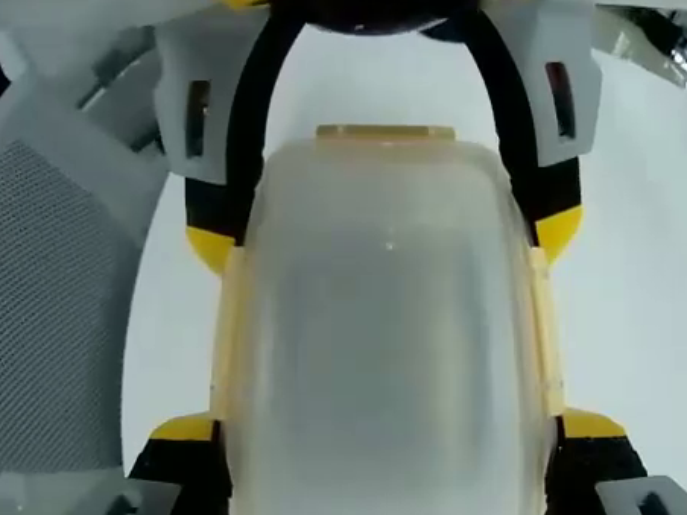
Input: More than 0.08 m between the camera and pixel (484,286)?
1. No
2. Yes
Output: 2. Yes
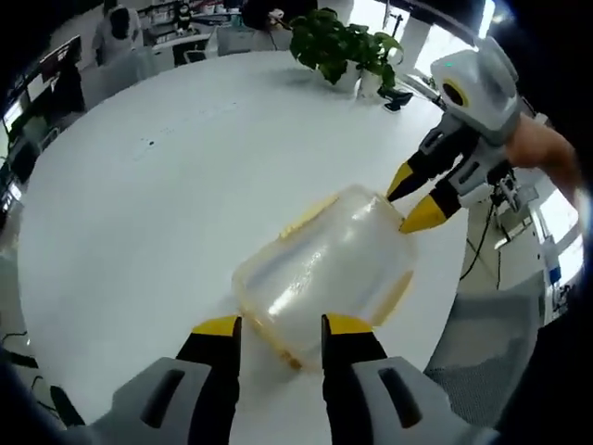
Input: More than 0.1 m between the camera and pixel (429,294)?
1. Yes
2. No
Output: 1. Yes
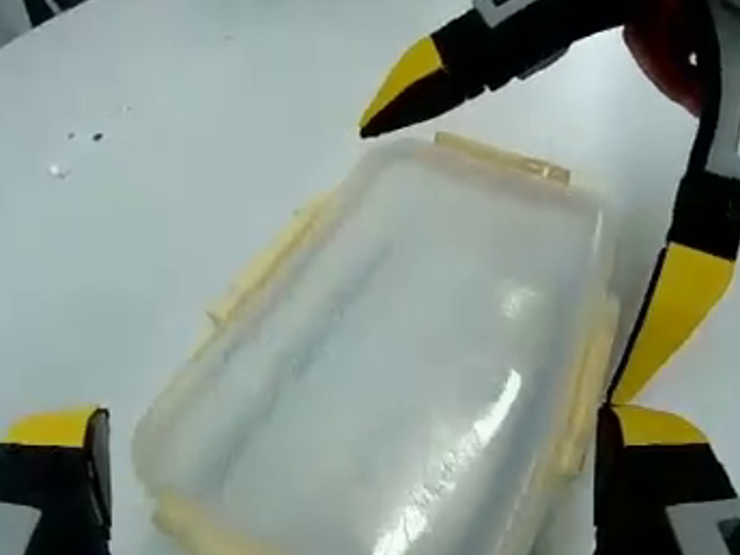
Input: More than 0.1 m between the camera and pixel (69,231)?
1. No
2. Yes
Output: 2. Yes
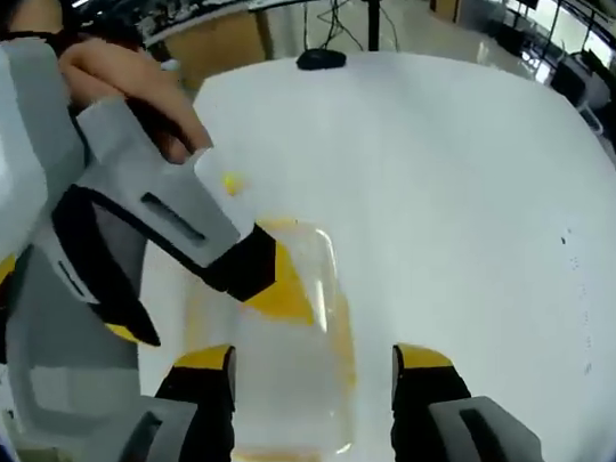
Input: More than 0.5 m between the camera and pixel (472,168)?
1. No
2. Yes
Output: 1. No
